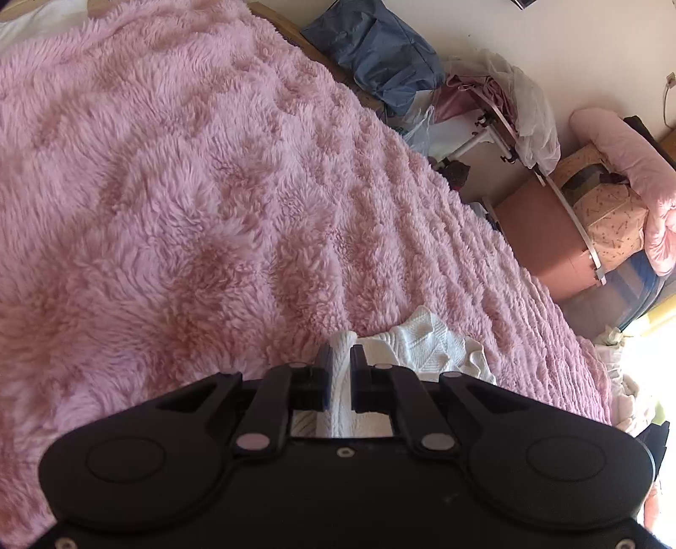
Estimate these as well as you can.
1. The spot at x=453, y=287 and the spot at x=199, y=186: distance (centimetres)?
Best guess: 30 centimetres.
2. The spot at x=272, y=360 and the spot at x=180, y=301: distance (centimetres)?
Best guess: 6 centimetres.
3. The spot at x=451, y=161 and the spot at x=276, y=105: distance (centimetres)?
Best guess: 116 centimetres.
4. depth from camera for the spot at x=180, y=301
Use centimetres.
I'd say 15 centimetres.
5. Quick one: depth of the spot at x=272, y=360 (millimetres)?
The depth is 174 millimetres.
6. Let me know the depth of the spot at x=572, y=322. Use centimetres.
Maybe 134 centimetres.
